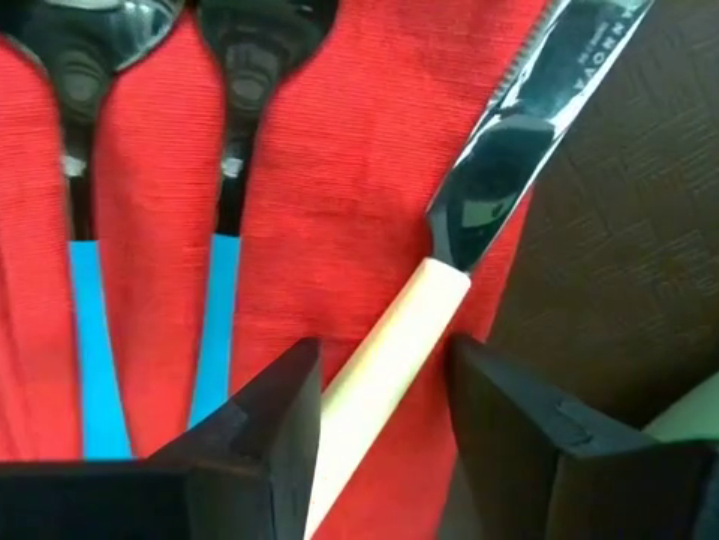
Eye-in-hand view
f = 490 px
Find the distance between the red cloth napkin at (342, 180) and the serrated knife at (507, 150). (Unit: centimetres) Round it.
Answer: My estimate is 3 cm.
Find the distance between the surface at (477, 150) and the surface at (313, 101). (Unit: centimetres) Round it.
Answer: My estimate is 3 cm.
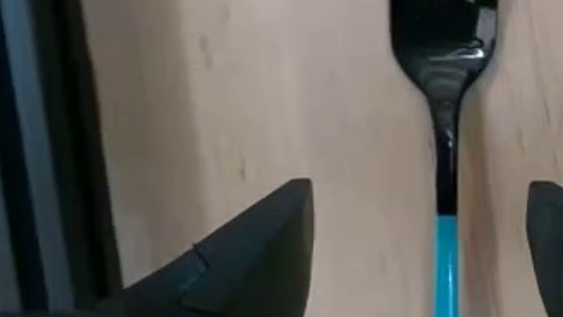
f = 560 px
Find the distance between the surface at (114, 81) and the surface at (543, 11). (Unit: centimetres) Round it.
Answer: My estimate is 10 cm.
Find the distance between the blue-handled fork at (443, 57) and the surface at (100, 293). (Unit: centimetres) Round it.
Answer: My estimate is 10 cm.
